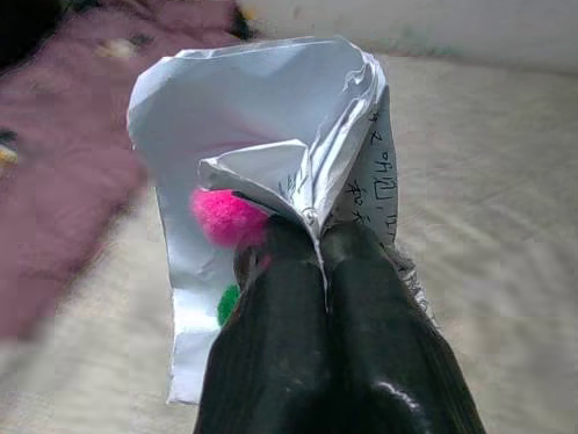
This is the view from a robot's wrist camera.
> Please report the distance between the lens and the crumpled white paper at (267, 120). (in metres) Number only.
0.106
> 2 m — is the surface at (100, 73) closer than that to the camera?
yes
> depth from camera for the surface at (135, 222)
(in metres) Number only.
0.654
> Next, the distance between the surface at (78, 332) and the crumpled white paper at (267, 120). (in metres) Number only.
0.483
